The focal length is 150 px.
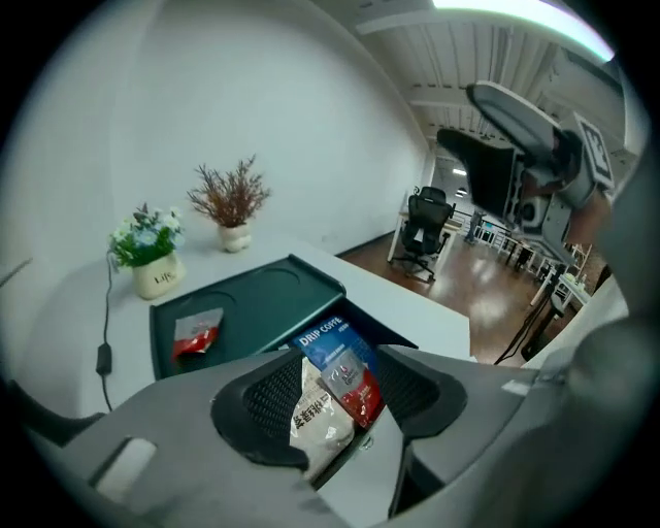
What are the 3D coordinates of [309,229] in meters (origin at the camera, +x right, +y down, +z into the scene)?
(-0.223, -0.347, 1.489)

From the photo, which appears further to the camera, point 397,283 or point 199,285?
point 397,283

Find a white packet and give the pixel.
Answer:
(312, 418)

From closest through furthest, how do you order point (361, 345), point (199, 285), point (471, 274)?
1. point (361, 345)
2. point (199, 285)
3. point (471, 274)

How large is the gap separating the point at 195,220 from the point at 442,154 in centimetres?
541.4

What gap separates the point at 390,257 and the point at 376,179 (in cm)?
111.0

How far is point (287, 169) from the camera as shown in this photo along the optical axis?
104.2 centimetres

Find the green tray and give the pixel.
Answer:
(267,299)

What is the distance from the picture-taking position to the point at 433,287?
1688 mm

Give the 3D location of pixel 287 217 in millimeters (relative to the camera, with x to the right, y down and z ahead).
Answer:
(-379, -399, 1237)

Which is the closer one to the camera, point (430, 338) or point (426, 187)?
point (430, 338)

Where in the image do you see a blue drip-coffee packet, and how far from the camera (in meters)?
(326,335), 0.185 meters

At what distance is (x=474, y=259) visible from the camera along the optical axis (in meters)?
2.714

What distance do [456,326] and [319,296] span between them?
0.285 m

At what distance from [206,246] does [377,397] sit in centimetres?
60.9

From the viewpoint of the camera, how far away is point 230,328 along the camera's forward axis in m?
0.144

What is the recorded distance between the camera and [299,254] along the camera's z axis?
0.472 metres

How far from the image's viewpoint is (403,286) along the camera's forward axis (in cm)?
165.3

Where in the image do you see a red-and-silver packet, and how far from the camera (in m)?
(357, 387), 0.137 m

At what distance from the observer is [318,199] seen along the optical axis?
1402 mm

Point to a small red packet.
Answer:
(193, 335)

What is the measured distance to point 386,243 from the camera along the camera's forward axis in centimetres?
269.6
